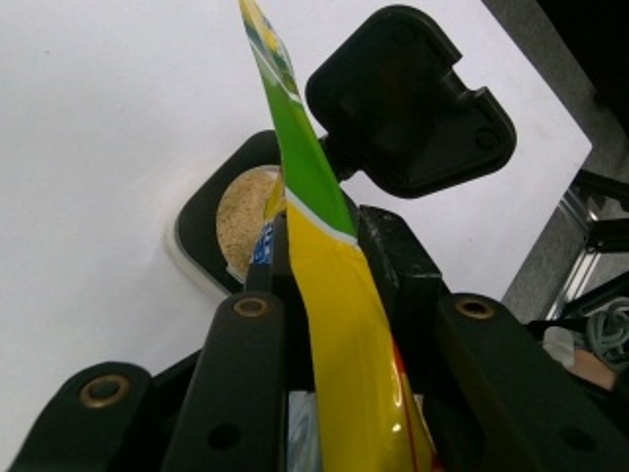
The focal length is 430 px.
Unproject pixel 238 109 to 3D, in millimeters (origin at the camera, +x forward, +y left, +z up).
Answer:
(276, 50, 83)

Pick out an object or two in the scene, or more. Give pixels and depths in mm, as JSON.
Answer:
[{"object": "small black container", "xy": [209, 231], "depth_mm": 184}, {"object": "packet", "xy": [339, 325], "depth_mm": 79}]

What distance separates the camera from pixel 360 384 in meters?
0.073

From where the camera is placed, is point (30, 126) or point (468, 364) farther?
point (30, 126)

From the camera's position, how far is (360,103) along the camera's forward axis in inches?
6.97

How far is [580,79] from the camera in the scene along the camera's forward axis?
4.475 ft

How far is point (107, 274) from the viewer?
0.238 m

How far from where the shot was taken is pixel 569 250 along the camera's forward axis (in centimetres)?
142.7

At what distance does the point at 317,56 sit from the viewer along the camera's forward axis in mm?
302

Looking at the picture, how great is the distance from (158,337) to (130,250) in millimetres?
54

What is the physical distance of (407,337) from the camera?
0.280 feet

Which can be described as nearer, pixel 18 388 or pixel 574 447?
pixel 574 447

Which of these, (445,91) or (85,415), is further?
(445,91)

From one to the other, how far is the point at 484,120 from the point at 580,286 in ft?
4.983

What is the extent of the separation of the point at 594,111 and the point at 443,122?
153.6 cm

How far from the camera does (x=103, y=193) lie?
0.240 meters

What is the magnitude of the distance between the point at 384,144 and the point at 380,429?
138mm

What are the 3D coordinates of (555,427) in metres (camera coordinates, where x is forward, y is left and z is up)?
(0.052, -0.029, -0.023)
